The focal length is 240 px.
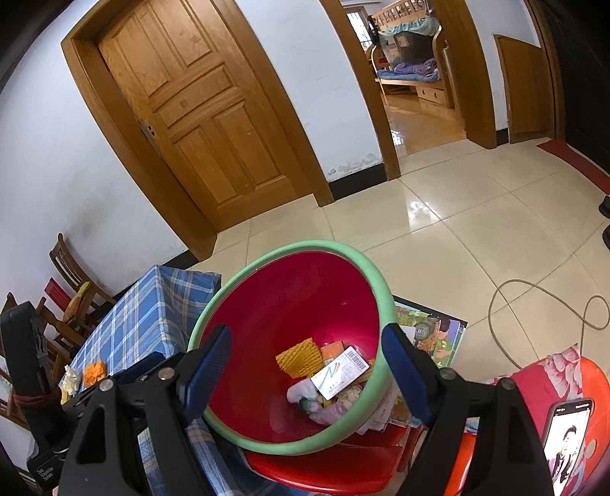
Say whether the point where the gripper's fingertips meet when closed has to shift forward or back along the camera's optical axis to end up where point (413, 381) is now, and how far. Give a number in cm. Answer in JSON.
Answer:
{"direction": "back", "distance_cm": 5.5}

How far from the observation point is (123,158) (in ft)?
3.031

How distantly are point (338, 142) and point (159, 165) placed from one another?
1099mm

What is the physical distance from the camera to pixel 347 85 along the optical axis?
2.907 ft

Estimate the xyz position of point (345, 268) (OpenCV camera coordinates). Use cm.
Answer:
(4.6, 0.4, 26.3)

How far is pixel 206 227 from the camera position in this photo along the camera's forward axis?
1.534m

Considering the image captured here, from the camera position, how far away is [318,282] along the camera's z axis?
0.321 m

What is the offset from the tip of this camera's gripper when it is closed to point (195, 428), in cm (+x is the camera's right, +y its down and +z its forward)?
(-10.2, 11.3, 2.8)

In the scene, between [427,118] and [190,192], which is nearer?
[190,192]

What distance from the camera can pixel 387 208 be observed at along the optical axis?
1119 mm

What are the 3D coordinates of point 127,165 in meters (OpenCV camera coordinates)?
(-1.016, -0.573, 0.959)

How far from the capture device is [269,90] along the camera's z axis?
86.9 cm

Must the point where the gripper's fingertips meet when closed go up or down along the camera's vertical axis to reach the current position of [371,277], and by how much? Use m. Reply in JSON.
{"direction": "up", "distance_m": 0.025}

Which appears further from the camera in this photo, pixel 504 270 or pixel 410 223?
pixel 410 223

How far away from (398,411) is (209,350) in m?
0.368

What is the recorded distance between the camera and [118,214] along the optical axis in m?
1.151

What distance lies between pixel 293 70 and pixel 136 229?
1.341 metres

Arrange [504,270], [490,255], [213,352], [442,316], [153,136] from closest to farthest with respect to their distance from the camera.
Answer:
[213,352]
[442,316]
[504,270]
[490,255]
[153,136]

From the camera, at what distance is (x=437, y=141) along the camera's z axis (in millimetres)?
1437

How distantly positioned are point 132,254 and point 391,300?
1.804 metres

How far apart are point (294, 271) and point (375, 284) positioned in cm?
14.0

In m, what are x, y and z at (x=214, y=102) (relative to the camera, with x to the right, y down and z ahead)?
(-0.527, -0.940, 1.032)

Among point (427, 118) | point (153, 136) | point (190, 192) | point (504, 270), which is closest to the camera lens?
point (504, 270)

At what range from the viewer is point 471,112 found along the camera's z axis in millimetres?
1129

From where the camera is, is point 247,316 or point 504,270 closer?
point 247,316

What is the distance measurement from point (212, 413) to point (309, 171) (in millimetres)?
1201

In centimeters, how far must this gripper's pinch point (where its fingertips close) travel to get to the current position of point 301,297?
21.9
